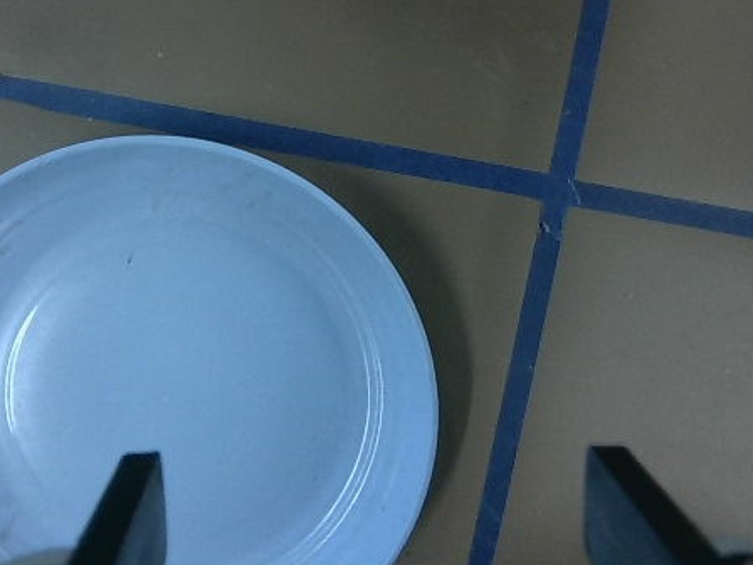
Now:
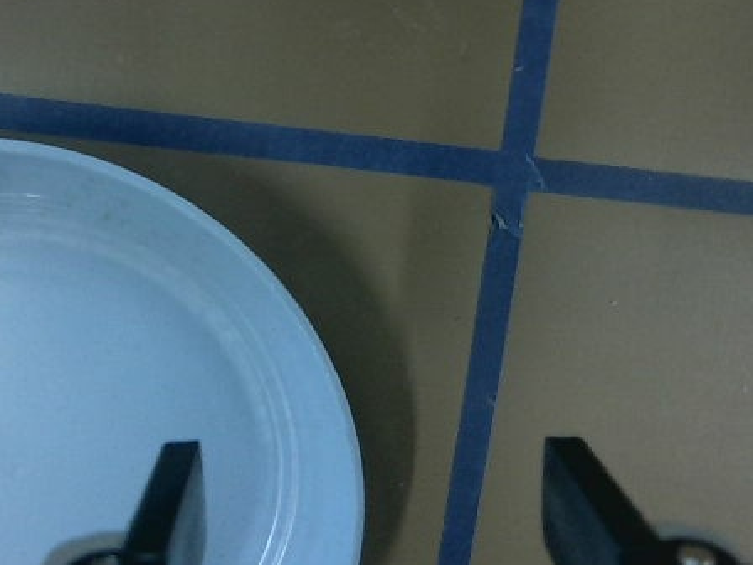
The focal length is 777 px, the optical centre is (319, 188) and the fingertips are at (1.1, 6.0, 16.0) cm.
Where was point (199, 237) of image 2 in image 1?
[325, 224]
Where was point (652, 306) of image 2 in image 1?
[658, 301]
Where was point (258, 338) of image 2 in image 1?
[359, 305]
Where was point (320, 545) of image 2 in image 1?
[396, 470]
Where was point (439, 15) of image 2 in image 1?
[509, 69]
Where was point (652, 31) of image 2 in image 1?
[667, 91]
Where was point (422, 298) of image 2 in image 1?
[483, 283]
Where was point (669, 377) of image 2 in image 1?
[669, 357]
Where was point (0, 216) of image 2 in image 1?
[171, 197]
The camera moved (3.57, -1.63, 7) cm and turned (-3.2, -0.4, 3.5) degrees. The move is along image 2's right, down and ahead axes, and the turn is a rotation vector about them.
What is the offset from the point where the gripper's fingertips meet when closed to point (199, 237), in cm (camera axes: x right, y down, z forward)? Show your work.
Same point in image 1: (325, 224)
Lens distortion: small
With the camera's turn undone = (325, 224) rotated by (3.2, 0.4, -3.5) degrees = (331, 180)
Shift in x = 331 - 199 = 132 px
Pixels from centre = 331 - 319 = 12 px
Depth = (focal length * move right - pixels from centre * move ahead) / shift = (777 * 3.57 - 12 * 7) / 132 = (2773.89 - 84) / 132 = 2689.89 / 132 = 20.4 cm
Right of the camera = (x - centre x) * depth / focal length = (199 - 319) * 20.4 / 777 = -3.2 cm
Down from the camera = (y - centre y) * depth / focal length = (237 - 188) * 20.4 / 777 = 1.3 cm
Offset = (right, down, depth) - fingertips = (-3.2, 1.3, 20.4) - (1.1, 6.0, 16.0) = (-4.3, -4.7, 4.4) cm
Between the fingers? no
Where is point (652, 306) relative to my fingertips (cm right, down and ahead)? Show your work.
Same point in image 1: (658, 301)
Lens distortion: small
With the camera's turn undone = (658, 301) rotated by (3.2, 0.4, -3.5) degrees = (667, 236)
Shift in y = 236 - 306 = -70 px
Pixels from centre = 236 - 188 = 48 px
Depth = (focal length * move down - pixels from centre * move ahead) / shift = (777 * (-1.63) - 48 * 7) / (-70) = (-1266.51 - 336) / (-70) = -1602.51 / (-70) = 22.9 cm
Right of the camera = (x - centre x) * depth / focal length = (652 - 319) * 22.9 / 777 = 9.8 cm
Down from the camera = (y - centre y) * depth / focal length = (306 - 188) * 22.9 / 777 = 3.5 cm
Offset = (right, down, depth) - fingertips = (9.8, 3.5, 22.9) - (1.1, 6.0, 16.0) = (8.7, -2.5, 6.9) cm
Between the fingers? no
